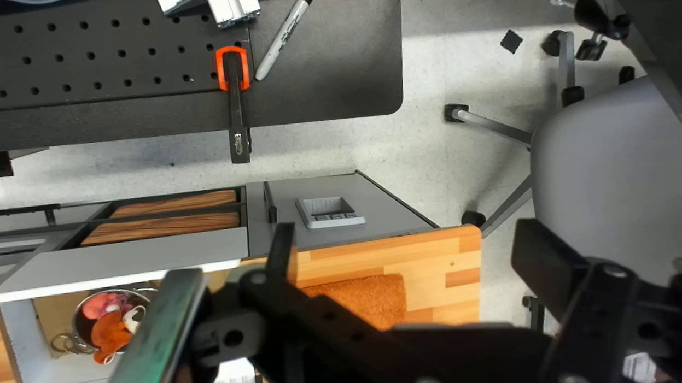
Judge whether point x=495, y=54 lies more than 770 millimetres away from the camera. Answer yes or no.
yes
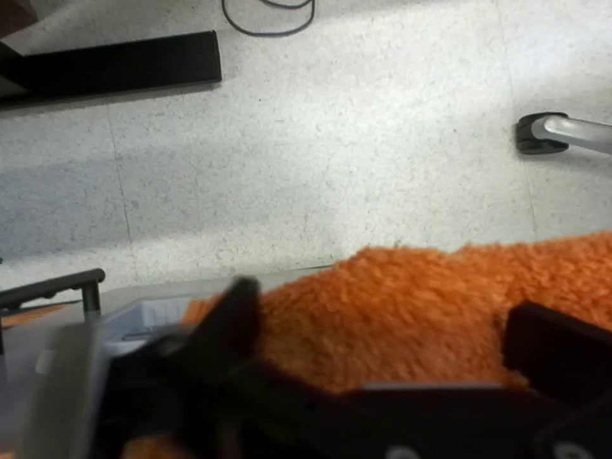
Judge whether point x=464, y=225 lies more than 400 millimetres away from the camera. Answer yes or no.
yes
